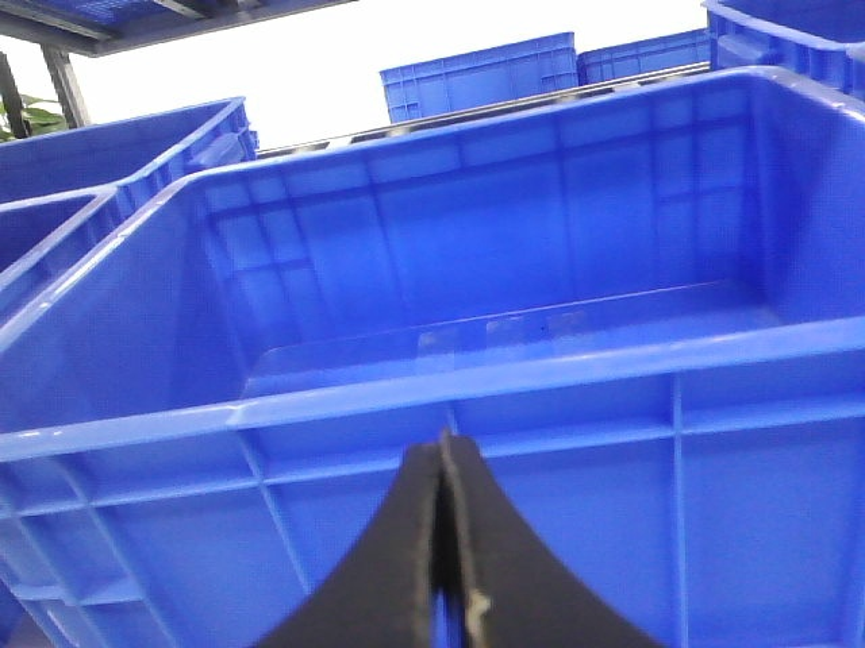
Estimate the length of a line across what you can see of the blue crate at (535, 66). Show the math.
Actual span ≈ 41.9 cm
Edge pixels: (385, 97), (574, 58)
Apparent span = √((574 − 385)² + (97 − 58)²) = 193 px
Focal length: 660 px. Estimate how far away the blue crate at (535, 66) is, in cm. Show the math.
Distance = focal length × actual span / apparent span = 660 × 41.9 / 193 = 143.3 cm
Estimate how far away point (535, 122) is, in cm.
46.8
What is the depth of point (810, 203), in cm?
39.3
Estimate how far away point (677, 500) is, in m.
0.223
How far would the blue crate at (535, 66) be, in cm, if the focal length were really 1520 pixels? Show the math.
Distance = focal length × actual span / apparent span = 1520 × 41.9 / 193 = 330.0 cm
